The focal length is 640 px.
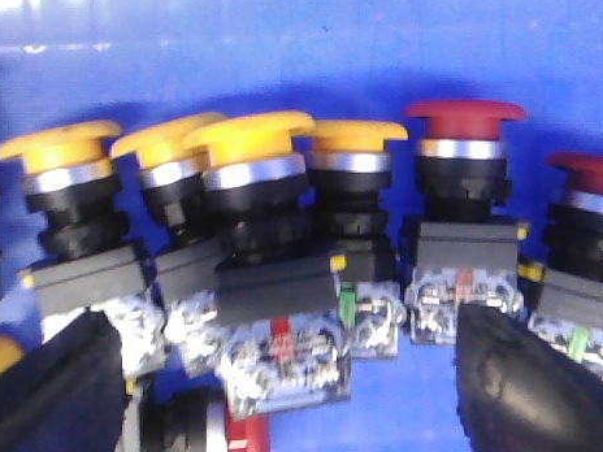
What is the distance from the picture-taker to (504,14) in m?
0.221

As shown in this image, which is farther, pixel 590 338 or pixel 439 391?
pixel 439 391

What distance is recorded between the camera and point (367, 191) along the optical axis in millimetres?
194

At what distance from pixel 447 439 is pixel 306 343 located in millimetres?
90

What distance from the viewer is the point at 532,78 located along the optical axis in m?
0.222

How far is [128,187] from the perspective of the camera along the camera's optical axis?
20.7 cm

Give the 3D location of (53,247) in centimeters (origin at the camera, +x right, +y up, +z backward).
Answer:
(-7.3, -0.6, -18.7)

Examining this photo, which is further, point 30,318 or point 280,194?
point 30,318

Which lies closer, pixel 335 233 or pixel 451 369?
pixel 335 233

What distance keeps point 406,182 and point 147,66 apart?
3.77 inches

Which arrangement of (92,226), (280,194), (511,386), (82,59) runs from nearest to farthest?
(511,386) < (280,194) < (92,226) < (82,59)

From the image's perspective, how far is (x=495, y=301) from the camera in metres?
0.199

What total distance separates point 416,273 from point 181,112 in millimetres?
93

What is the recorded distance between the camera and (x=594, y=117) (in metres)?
0.224

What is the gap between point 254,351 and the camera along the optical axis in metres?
0.168

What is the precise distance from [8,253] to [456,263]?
0.471ft

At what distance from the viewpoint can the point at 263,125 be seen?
16.0cm

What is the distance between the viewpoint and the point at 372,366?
0.742 feet

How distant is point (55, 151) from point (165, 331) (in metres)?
0.061

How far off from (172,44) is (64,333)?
0.446 ft

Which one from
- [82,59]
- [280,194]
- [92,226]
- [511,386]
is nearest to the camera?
[511,386]

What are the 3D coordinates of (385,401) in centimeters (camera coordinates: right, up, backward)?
(2.9, -6.1, -22.7)

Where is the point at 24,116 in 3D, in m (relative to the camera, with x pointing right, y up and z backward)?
(-0.091, 0.036, -0.208)
